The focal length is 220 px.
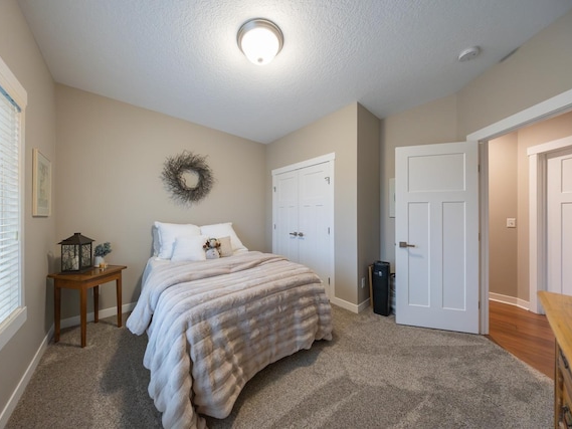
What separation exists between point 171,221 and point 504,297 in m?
4.48

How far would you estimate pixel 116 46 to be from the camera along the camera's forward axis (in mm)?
1641

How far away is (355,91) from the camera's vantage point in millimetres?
2402

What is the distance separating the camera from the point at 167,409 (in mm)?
1044

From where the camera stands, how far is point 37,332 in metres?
1.58

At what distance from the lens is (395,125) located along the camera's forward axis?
9.62 feet

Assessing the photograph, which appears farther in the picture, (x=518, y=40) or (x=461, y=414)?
(x=518, y=40)

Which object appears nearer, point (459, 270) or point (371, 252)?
point (459, 270)

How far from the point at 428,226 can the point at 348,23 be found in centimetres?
197

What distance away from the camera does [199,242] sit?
2.41 metres

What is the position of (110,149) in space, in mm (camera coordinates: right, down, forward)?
(-2011, -744, 2368)

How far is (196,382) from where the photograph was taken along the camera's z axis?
44.5 inches

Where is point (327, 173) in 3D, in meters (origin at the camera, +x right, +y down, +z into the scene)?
(0.53, -0.55, 2.94)

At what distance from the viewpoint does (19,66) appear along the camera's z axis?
1.33 m

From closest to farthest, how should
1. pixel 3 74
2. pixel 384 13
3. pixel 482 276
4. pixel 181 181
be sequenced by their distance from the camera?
pixel 3 74, pixel 384 13, pixel 482 276, pixel 181 181

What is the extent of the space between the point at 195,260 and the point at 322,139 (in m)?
2.23

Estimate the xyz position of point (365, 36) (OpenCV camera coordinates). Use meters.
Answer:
(0.58, -1.33, 1.67)

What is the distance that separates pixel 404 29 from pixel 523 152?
2.43m

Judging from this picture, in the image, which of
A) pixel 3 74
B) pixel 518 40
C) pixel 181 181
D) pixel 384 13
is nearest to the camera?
pixel 3 74

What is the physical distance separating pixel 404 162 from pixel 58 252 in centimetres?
367

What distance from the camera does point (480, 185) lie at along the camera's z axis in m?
2.24

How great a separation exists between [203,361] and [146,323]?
66 cm

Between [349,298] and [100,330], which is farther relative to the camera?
[349,298]
